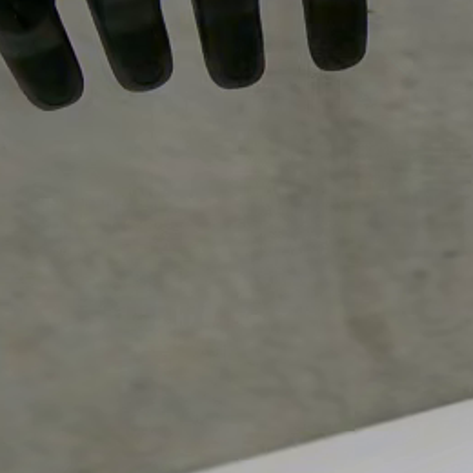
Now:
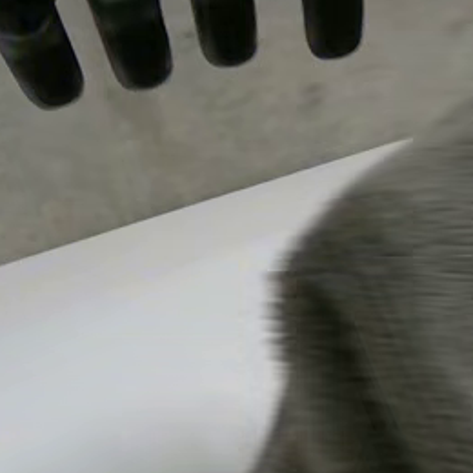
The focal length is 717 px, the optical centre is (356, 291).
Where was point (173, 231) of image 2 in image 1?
[393, 446]
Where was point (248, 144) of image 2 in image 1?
[460, 365]
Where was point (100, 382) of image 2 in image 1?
out of view
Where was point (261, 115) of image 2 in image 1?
out of view
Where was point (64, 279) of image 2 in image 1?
out of view
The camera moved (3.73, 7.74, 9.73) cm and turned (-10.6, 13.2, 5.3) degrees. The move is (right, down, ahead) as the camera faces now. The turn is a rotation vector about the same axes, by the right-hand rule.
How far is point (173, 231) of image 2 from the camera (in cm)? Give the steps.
Same point in image 1: (393, 446)
Lens distortion: small
With the camera's turn undone = (393, 446) rotated by (10.6, -13.2, -5.3) degrees = (235, 315)
Shift in y = 315 - 231 = 84 px
Pixels from centre = 315 - 291 = 24 px
Depth = (focal length × move down - pixels from centre × move ahead) / shift = (717 × 7.74 - 24 × 9.73) / 84 = (5549.58 - 233.52) / 84 = 5316.06 / 84 = 63.3 cm
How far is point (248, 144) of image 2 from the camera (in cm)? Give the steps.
Same point in image 1: (460, 365)
Lens distortion: small
With the camera's turn undone = (460, 365) rotated by (10.6, -13.2, -5.3) degrees = (294, 229)
Shift in y = 229 - 144 = 85 px
Pixels from centre = 229 - 291 = -62 px
Depth = (focal length × move down - pixels from centre × move ahead) / shift = (717 × 7.74 - (-62) × 9.73) / 85 = (5549.58 - (-603.26)) / 85 = 6152.84 / 85 = 72.4 cm
